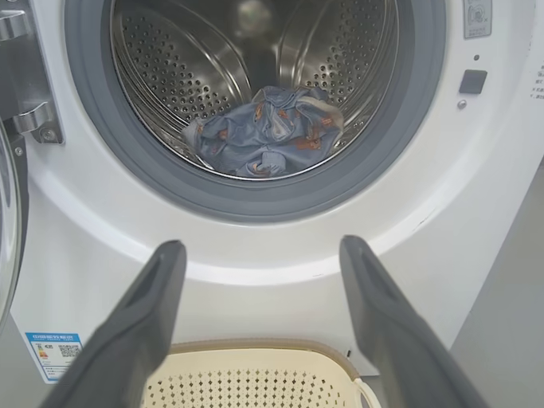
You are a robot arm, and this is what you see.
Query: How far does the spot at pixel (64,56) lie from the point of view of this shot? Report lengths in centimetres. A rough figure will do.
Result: 31 cm
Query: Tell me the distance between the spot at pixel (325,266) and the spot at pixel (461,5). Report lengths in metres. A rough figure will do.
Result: 0.30 m
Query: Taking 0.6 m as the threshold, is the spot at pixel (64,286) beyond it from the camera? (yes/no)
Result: no
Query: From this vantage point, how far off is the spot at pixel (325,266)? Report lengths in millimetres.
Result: 455 mm
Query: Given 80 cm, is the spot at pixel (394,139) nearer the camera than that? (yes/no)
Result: yes
